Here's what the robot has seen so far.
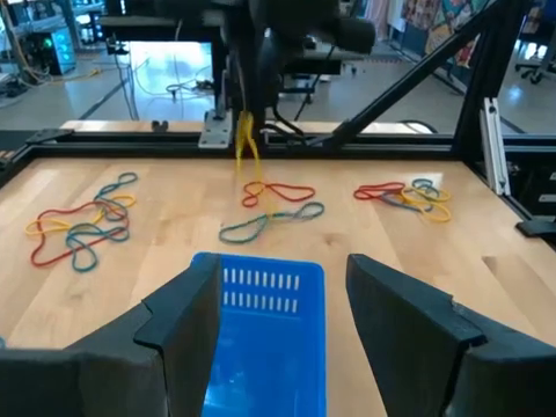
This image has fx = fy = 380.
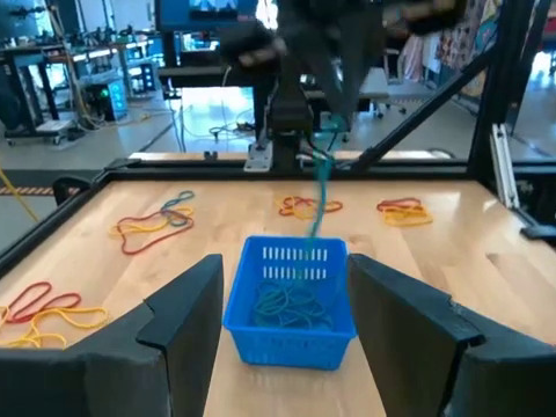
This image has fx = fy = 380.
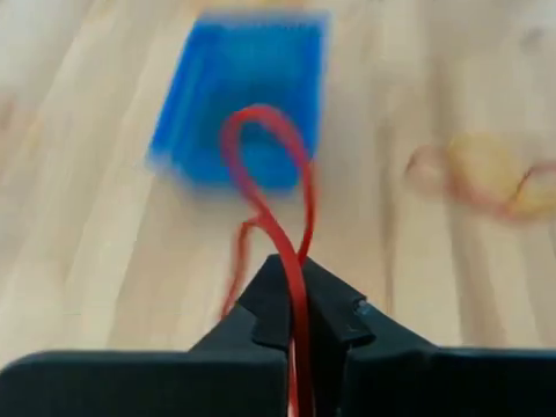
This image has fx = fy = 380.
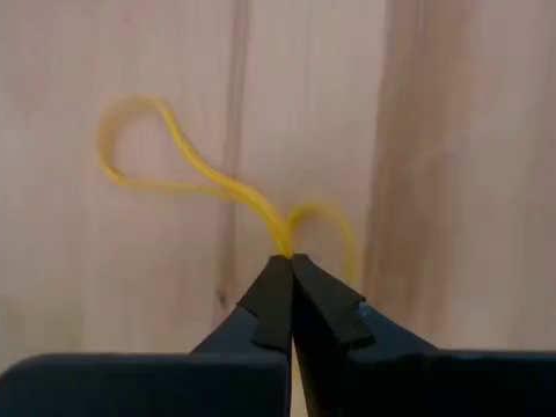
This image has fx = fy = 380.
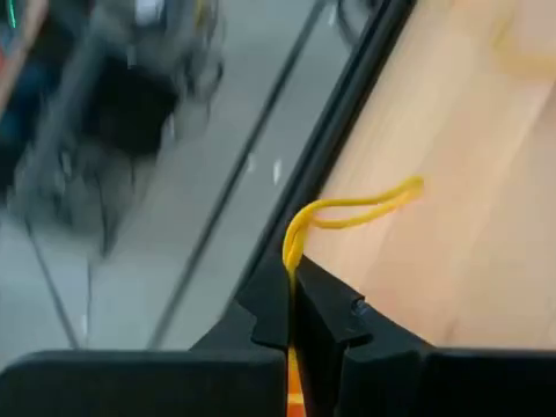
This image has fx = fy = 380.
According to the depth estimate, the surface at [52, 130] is two hundred thirteen centimetres from the camera.
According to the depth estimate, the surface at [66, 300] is two hundred forty centimetres from the camera.
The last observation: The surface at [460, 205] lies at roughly twenty-three centimetres from the camera.
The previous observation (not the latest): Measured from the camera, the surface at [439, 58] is eleven centimetres away.
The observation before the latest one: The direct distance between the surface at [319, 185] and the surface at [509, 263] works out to six centimetres.
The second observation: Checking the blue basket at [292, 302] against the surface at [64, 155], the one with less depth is the blue basket at [292, 302].
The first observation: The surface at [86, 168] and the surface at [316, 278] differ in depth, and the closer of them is the surface at [316, 278].
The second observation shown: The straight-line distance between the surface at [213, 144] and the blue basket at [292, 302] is three hundred eight centimetres.
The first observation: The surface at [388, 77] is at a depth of four hundred two centimetres.
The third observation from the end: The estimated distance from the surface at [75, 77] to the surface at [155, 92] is nine centimetres.
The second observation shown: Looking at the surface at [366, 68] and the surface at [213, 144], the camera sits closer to the surface at [366, 68].
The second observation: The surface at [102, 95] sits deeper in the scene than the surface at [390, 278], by four hundred forty-four centimetres.
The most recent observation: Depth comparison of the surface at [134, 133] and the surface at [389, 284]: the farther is the surface at [134, 133].
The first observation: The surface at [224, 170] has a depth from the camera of fifty-nine centimetres.
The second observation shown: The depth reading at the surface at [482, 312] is forty-one centimetres.
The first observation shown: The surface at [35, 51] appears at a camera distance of three hundred ninety-eight centimetres.
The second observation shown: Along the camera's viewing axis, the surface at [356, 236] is fifty-five centimetres out.
